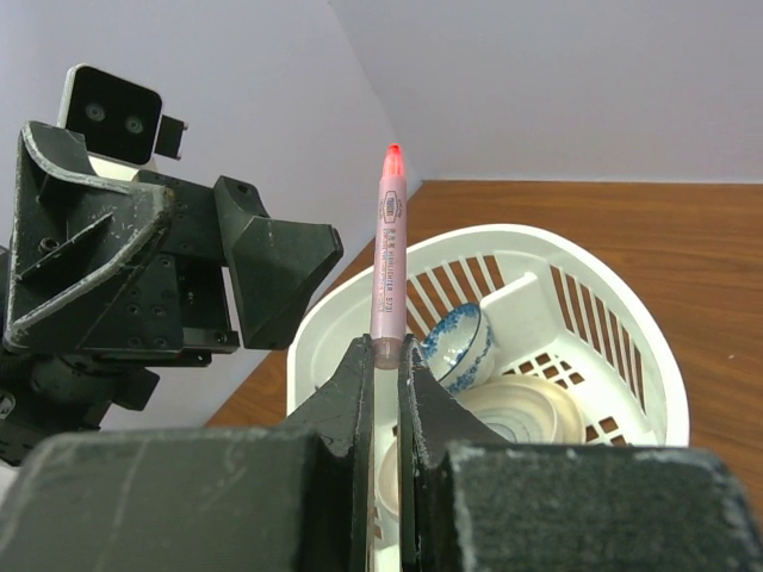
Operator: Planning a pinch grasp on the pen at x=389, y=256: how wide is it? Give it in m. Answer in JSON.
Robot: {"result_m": 0.010}
